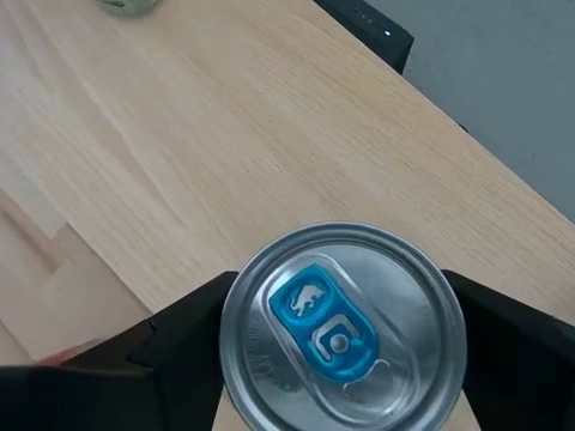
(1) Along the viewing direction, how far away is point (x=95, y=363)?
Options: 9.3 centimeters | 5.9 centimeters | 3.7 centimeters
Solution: 5.9 centimeters
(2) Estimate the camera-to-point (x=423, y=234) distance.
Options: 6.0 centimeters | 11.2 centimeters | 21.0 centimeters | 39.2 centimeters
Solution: 21.0 centimeters
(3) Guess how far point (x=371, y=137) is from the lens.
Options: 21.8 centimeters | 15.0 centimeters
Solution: 21.8 centimeters
